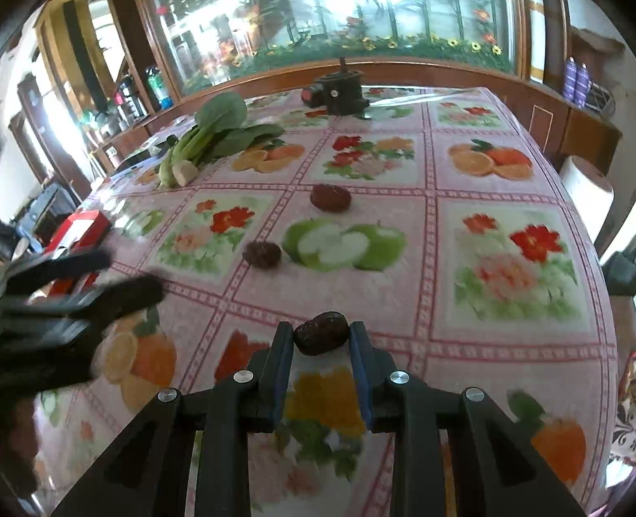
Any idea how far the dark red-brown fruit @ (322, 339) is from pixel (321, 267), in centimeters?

Around 5.9 centimeters

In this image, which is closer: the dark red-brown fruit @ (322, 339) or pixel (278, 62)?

The dark red-brown fruit @ (322, 339)

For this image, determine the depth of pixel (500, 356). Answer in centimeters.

Around 9.5 centimeters

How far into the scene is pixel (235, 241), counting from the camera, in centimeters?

Around 19.3 centimeters

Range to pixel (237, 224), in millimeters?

Around 207 millimeters

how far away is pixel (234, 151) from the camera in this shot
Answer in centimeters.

Around 30.2 centimeters

